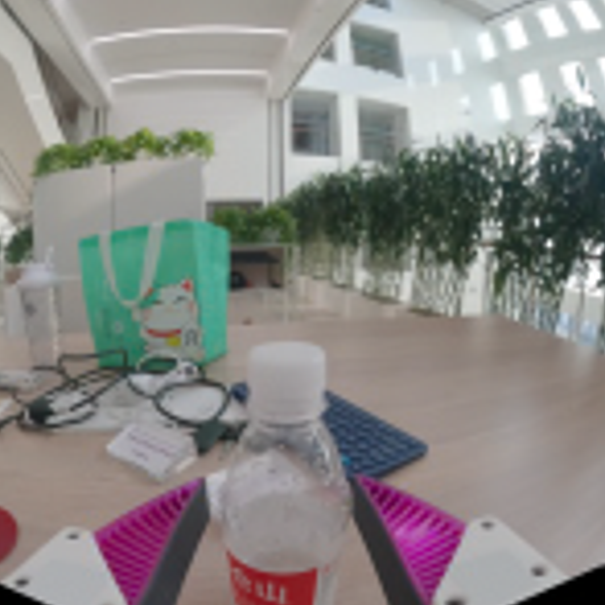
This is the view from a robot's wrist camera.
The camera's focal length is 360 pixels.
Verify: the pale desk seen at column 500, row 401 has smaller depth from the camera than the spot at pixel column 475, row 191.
Yep.
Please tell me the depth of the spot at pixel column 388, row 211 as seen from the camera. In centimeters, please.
327.8 centimeters.
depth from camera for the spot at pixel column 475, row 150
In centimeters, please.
227.7 centimeters.
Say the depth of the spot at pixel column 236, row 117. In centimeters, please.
624.5 centimeters.
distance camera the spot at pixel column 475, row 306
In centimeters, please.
274.4 centimeters.
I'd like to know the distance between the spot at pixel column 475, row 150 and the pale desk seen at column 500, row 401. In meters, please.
2.425 meters.
